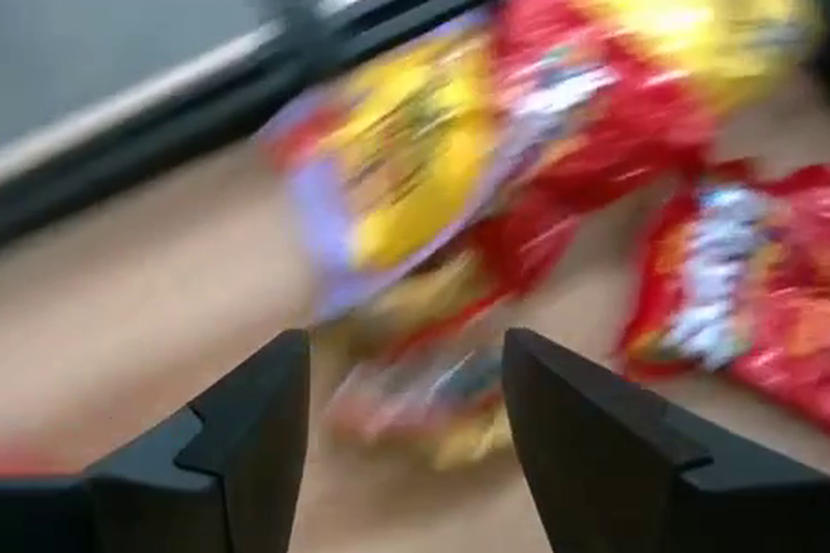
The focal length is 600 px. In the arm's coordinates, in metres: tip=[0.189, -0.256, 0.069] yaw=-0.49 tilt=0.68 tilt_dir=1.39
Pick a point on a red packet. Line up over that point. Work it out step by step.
Red packet: at (764, 304)
Going straight down, the gripper lands at: (448, 382)
Gap right in the image ≈ 0.088 m
Gap up in the image ≈ 0.021 m
Image right, in the arm's axes = (cos(yaw), sin(yaw)) = (cos(-0.49), sin(-0.49)) = (0.882, -0.471)
Image up, in the arm's axes = (-sin(yaw), cos(yaw)) = (0.471, 0.882)
Move = gap right × image right + gap up × image up = 0.088 × (0.882, -0.471) + 0.021 × (0.471, 0.882) = (0.088, -0.023) m
Target = tip + move = (0.189, -0.256) + (0.088, -0.023) = (0.277, -0.279) m
Distance to move = √(0.088² + (-0.023)²) = 0.091 m
Lined up before the move (within 0.02 m)? 0.091 ≥ 0.02, so no
